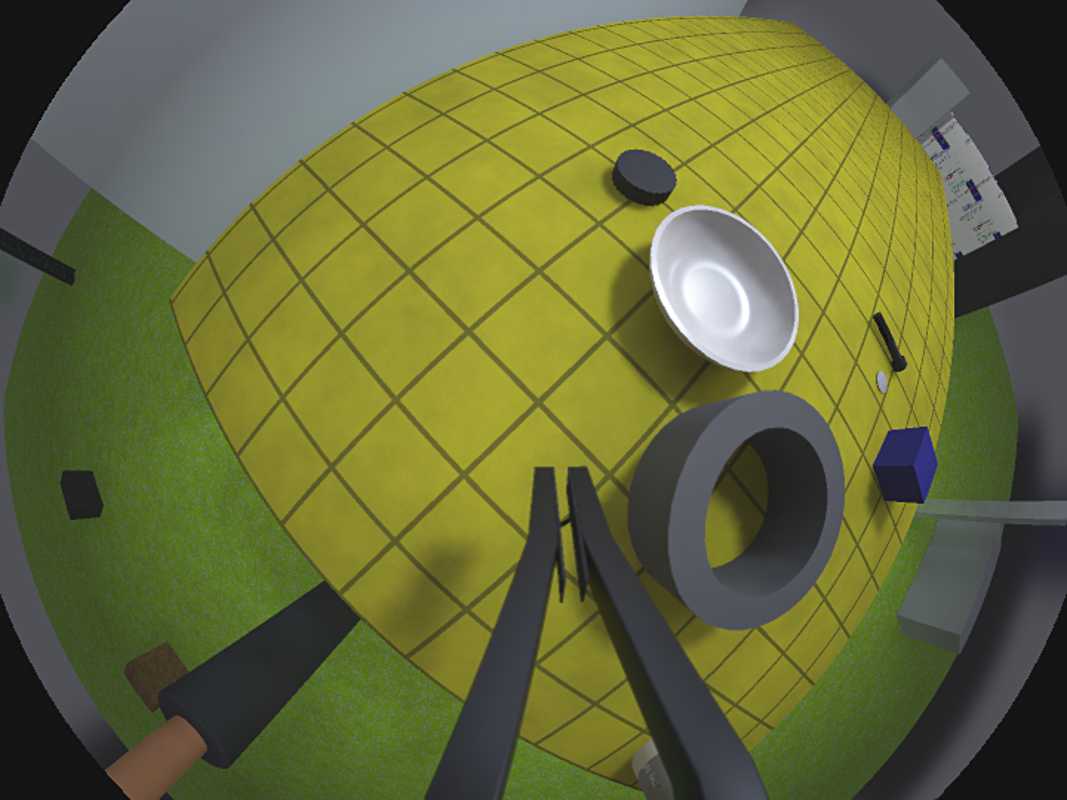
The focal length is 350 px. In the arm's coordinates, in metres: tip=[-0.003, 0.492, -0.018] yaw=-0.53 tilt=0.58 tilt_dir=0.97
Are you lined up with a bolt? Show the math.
Bolt: at (889, 344)
Spot straight below the gripper: (541, 466)
Gap right in the picture ≈ 0.297 m
Gap up in the picture ≈ 0.082 m
Picture right, in the arm's axes = (cos(yaw), sin(yaw)) = (cos(-0.53), sin(-0.53)) = (0.863, -0.506)
Picture up, in the arm's axes = (-sin(yaw), cos(yaw)) = (0.506, 0.863)
Move = gap right · picture right + gap up · picture up = 0.297 · (0.863, -0.506) + 0.082 · (0.506, 0.863) = (0.298, -0.080) m
Goal = tip + move = (-0.003, 0.492) + (0.298, -0.080) = (0.295, 0.412) m
Distance to move = √(0.298² + (-0.080)²) = 0.309 m
Lined up (within 0.02 m)? 0.309 ≥ 0.02, so no
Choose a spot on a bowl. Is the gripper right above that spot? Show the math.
Bowl: at (723, 289)
Spot straight below the gripper: (541, 466)
Gap right in the picture ≈ 0.109 m
Gap up in the picture ≈ 0.100 m
Picture right, in the arm's axes = (cos(yaw), sin(yaw)) = (cos(-0.53), sin(-0.53)) = (0.863, -0.506)
Picture up, in the arm's axes = (-sin(yaw), cos(yaw)) = (0.506, 0.863)
Move = gap right · picture right + gap up · picture up = 0.109 · (0.863, -0.506) + 0.100 · (0.506, 0.863) = (0.145, 0.031) m
Goal = tip + move = (-0.003, 0.492) + (0.145, 0.031) = (0.142, 0.523) m
Distance to move = √(0.145² + 0.031²) = 0.148 m
Lined up (within 0.02 m)? 0.148 ≥ 0.02, so no
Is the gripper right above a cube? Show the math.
Cube: at (906, 465)
Spot straight below the gripper: (541, 466)
Gap right in the picture ≈ 0.258 m
Gap up in the picture ≈ -0.016 m
Picture right, in the arm's axes = (cos(yaw), sin(yaw)) = (cos(-0.53), sin(-0.53)) = (0.863, -0.506)
Picture up, in the arm's axes = (-sin(yaw), cos(yaw)) = (0.506, 0.863)
Move = gap right · picture right + gap up · picture up = 0.258 · (0.863, -0.506) + (-0.016) · (0.506, 0.863) = (0.215, -0.144) m
Goal = tip + move = (-0.003, 0.492) + (0.215, -0.144) = (0.212, 0.348) m
Distance to move = √(0.215² + (-0.144)²) = 0.259 m
Lined up (within 0.02 m)? 0.259 ≥ 0.02, so no
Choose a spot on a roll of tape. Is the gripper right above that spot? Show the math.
Roll of tape: at (787, 520)
Spot straight below the gripper: (541, 466)
Gap right in the picture ≈ 0.133 m
Gap up in the picture ≈ -0.035 m
Picture right, in the arm's axes = (cos(yaw), sin(yaw)) = (cos(-0.53), sin(-0.53)) = (0.863, -0.506)
Picture up, in the arm's axes = (-sin(yaw), cos(yaw)) = (0.506, 0.863)
Move = gap right · picture right + gap up · picture up = 0.133 · (0.863, -0.506) + (-0.035) · (0.506, 0.863) = (0.097, -0.098) m
Goal = tip + move = (-0.003, 0.492) + (0.097, -0.098) = (0.094, 0.394) m
Distance to move = √(0.097² + (-0.098)²) = 0.138 m
Lined up (within 0.02 m)? 0.138 ≥ 0.02, so no
